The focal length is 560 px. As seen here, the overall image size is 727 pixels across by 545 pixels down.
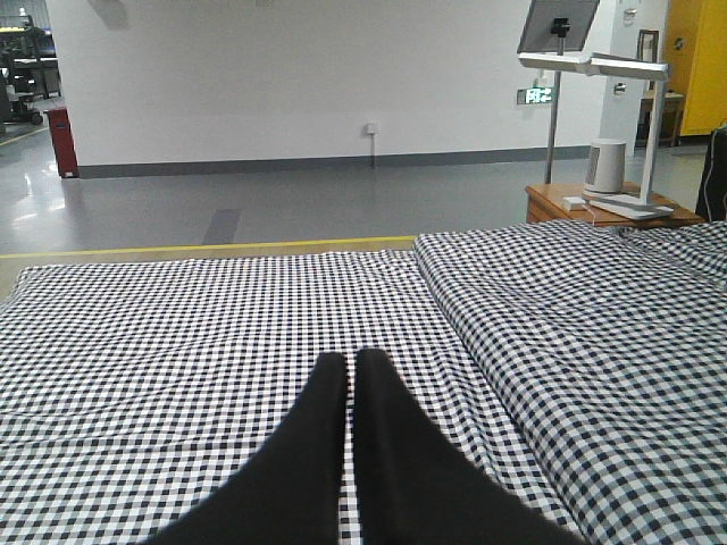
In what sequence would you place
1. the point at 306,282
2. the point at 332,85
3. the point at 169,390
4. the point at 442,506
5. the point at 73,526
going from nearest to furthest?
the point at 442,506 → the point at 73,526 → the point at 169,390 → the point at 306,282 → the point at 332,85

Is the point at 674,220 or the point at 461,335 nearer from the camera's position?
the point at 461,335

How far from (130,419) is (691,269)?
3.548 ft

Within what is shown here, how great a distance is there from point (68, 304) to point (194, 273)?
28.9 cm

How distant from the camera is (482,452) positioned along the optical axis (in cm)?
76.2

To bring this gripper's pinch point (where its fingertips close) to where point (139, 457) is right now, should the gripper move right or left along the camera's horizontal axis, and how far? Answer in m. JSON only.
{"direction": "left", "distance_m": 0.295}

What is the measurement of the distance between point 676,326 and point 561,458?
1.212ft

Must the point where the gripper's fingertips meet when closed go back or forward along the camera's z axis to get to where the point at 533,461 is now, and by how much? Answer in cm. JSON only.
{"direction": "forward", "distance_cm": 62.9}

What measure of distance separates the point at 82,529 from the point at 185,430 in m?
0.193

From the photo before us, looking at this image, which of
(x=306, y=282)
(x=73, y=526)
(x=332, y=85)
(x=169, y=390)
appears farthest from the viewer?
(x=332, y=85)

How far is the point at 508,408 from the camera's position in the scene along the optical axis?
2.760ft

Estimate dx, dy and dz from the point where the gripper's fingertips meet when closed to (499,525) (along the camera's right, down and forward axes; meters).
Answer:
(0.016, 0.000, -0.060)

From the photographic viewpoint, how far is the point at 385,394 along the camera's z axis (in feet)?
0.313

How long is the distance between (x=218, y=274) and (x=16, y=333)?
1.457ft

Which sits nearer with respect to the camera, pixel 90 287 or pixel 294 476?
pixel 294 476

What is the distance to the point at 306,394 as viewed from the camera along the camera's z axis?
0.327ft

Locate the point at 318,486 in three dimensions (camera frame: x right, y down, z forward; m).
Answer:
(-0.004, 0.029, 0.070)

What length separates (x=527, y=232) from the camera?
1389 mm

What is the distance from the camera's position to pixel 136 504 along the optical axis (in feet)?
2.314

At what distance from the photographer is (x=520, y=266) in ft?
4.027

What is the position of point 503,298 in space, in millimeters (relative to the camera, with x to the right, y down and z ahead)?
(295, 96, 1092)

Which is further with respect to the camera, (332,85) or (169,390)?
(332,85)

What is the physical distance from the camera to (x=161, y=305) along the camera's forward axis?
48.93 inches

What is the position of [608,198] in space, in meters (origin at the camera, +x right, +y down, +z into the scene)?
(0.848, -0.168, 1.873)

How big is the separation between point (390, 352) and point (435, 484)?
0.973 metres

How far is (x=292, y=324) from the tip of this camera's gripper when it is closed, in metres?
1.037

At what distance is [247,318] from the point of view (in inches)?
46.10
